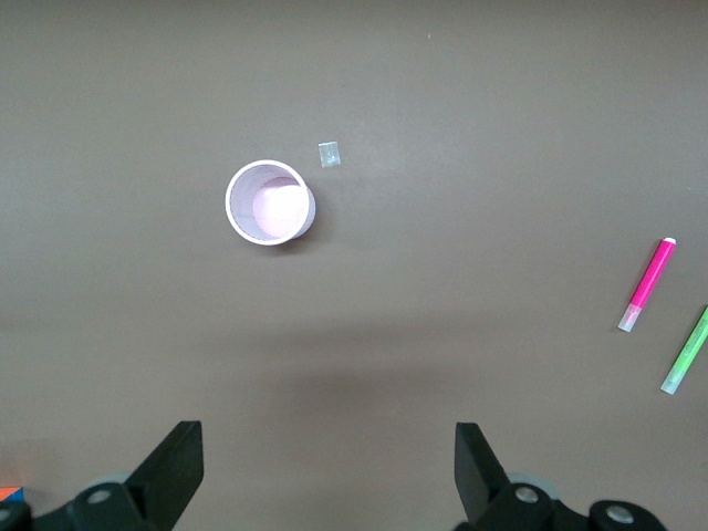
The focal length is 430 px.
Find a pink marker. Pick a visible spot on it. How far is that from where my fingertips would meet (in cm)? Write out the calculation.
Where the fingertips would meet: pixel (330, 432), depth: about 16.4 cm
Pink marker: pixel (667, 246), depth: about 52.8 cm
Ahead = object depth - fingertip depth = 52.8 - 16.4 = 36.4 cm
Right of the fingertips: about 39.6 cm
Down from the fingertips: about -9.2 cm
Straight-line distance = sqrt(ahead^2 + right^2 + down^2) = sqrt(36.4^2 + 39.6^2 + (-9.2)^2) = 54.6 cm
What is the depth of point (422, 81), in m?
0.518
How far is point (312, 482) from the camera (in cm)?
58.5
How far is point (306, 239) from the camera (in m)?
0.544
